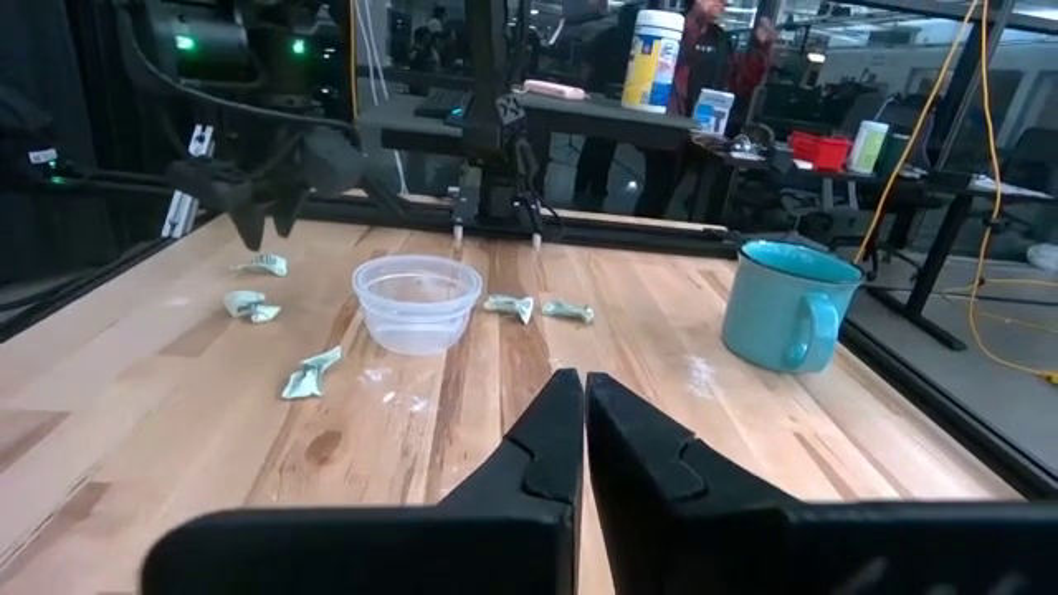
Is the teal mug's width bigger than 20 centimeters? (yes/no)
no

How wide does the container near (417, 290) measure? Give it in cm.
about 8.9 centimeters

